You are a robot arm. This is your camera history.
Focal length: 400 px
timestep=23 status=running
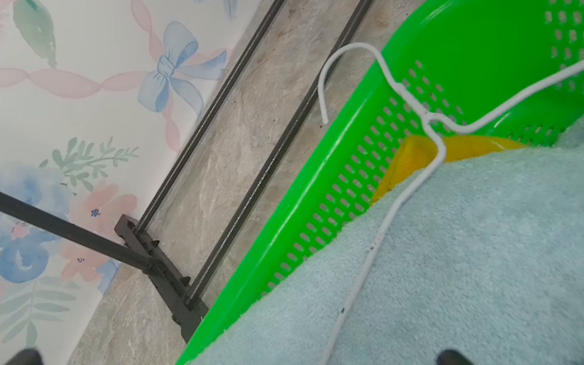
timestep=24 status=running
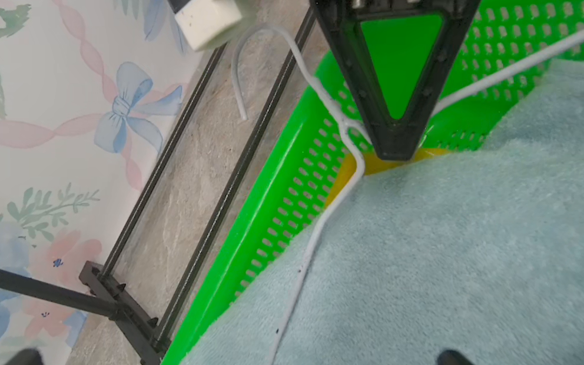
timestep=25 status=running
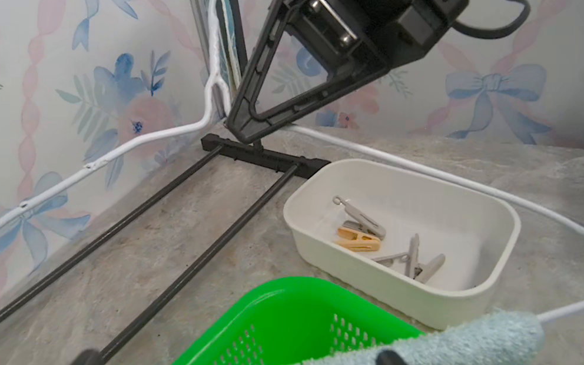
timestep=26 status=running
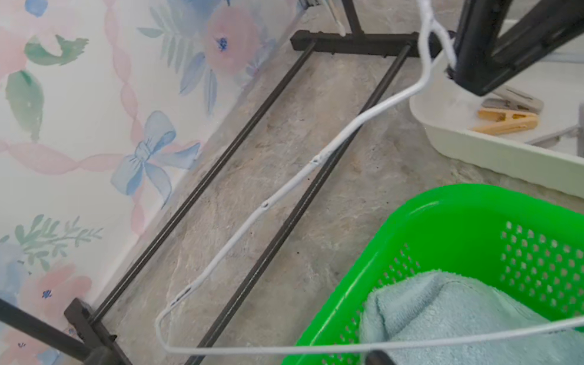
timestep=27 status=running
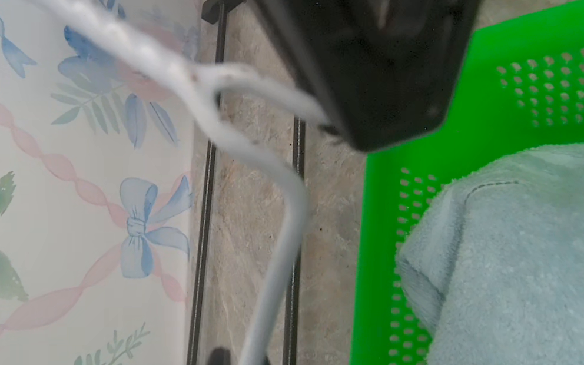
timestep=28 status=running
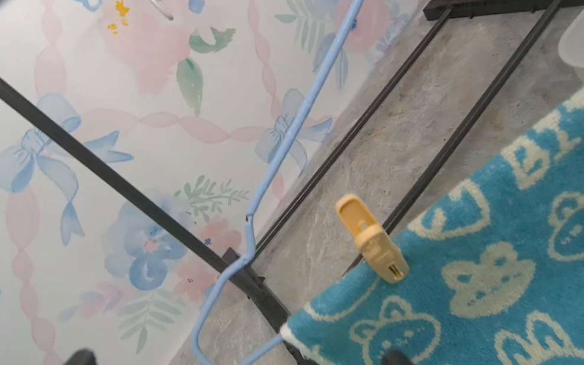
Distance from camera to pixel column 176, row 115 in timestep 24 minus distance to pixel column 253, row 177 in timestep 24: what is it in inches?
It's 8.9 in farther away.
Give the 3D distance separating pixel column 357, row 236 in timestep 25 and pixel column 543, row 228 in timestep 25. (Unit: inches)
It's about 8.7 in.
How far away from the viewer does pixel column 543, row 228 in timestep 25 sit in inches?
20.8 in from the camera.
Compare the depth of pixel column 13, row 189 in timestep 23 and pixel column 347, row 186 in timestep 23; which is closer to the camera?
Pixel column 347, row 186 in timestep 23.
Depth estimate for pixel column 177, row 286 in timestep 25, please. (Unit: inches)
The camera is 20.0 in from pixel column 177, row 286 in timestep 25.
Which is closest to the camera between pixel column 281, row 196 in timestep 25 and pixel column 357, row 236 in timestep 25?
Pixel column 357, row 236 in timestep 25, by the look of it.
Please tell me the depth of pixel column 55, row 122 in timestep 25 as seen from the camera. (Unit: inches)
That's 24.1 in.
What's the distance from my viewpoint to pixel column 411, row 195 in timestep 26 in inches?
Approximately 18.4 in.
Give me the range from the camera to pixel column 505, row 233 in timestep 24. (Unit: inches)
I'd estimate 7.0 in.
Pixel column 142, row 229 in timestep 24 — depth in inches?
Roughly 21.6 in.
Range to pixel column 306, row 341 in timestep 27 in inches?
It's 16.2 in away.
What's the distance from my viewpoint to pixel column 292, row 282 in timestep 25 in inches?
About 14.8 in.
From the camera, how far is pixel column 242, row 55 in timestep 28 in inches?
Close to 26.5 in.
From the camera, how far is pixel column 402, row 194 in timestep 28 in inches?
21.9 in from the camera.
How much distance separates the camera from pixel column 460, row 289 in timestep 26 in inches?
11.2 in from the camera.
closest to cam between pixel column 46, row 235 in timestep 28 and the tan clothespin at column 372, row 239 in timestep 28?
It's the tan clothespin at column 372, row 239 in timestep 28.
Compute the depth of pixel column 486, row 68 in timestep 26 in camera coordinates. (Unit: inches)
About 6.8 in.
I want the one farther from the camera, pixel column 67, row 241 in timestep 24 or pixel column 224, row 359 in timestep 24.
Pixel column 67, row 241 in timestep 24 is further away.
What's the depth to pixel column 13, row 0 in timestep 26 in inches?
About 17.9 in.
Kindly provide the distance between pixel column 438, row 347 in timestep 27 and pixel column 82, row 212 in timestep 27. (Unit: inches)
Best guess: 19.7 in.
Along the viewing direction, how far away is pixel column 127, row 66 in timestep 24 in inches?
That's 23.9 in.
